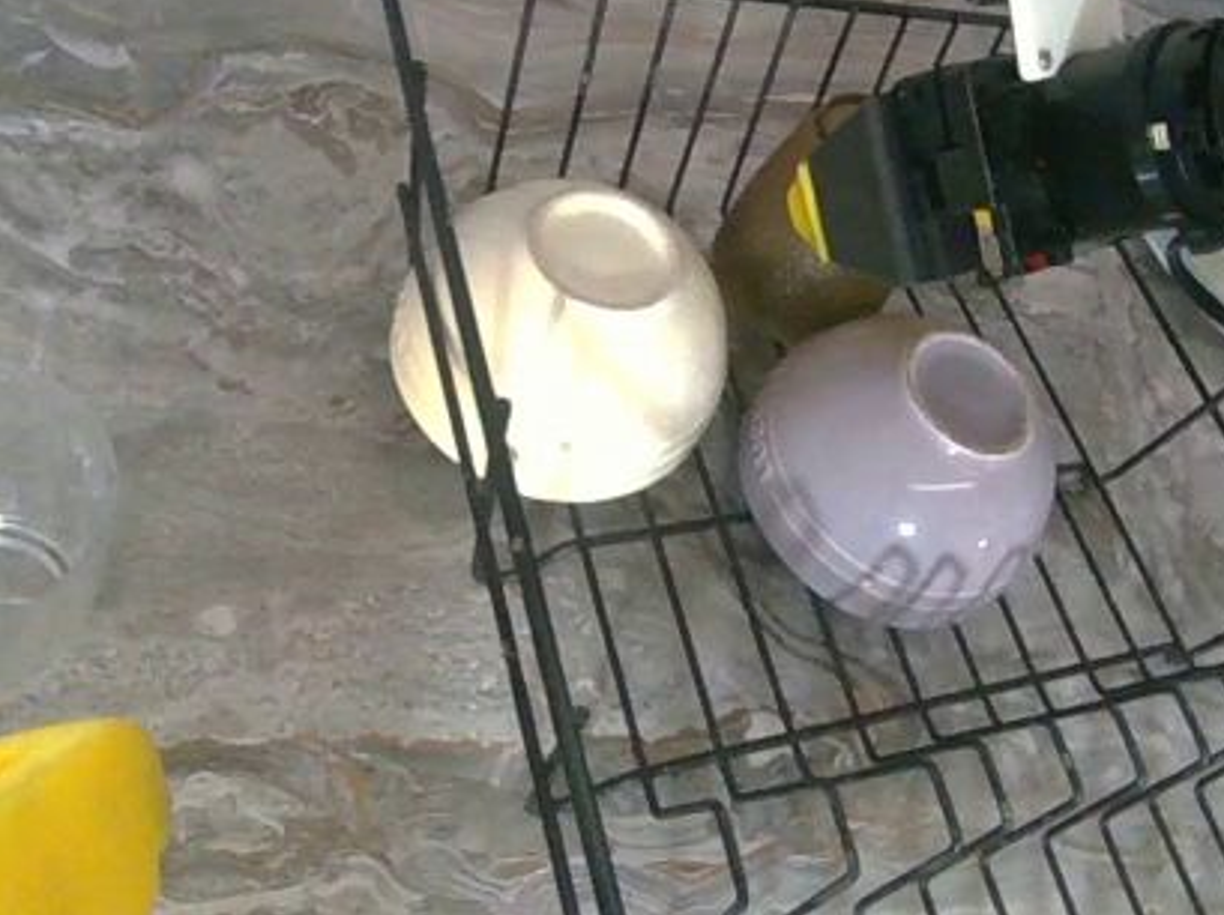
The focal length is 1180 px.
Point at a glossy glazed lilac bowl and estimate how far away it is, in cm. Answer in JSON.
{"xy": [899, 450], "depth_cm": 37.4}
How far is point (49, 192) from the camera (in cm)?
40.5
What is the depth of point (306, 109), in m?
0.470
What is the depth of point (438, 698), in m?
0.360
